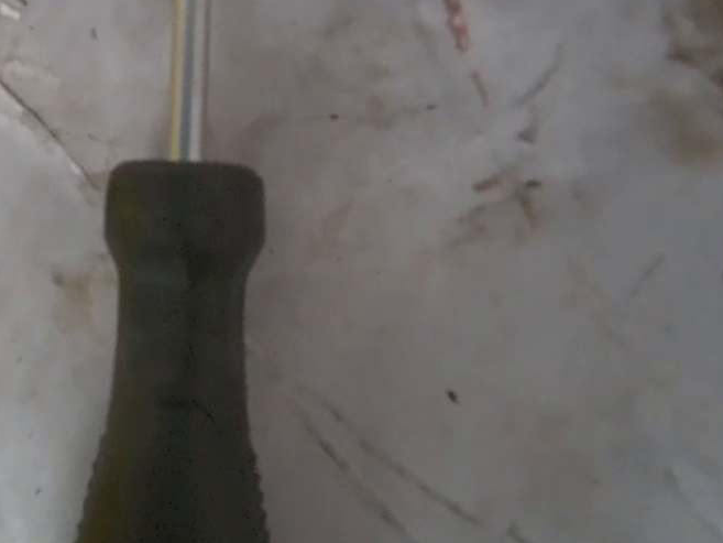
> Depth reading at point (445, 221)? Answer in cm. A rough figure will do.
11 cm.
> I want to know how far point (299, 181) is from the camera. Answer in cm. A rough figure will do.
10 cm.
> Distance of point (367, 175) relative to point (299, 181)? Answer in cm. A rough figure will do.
1 cm.
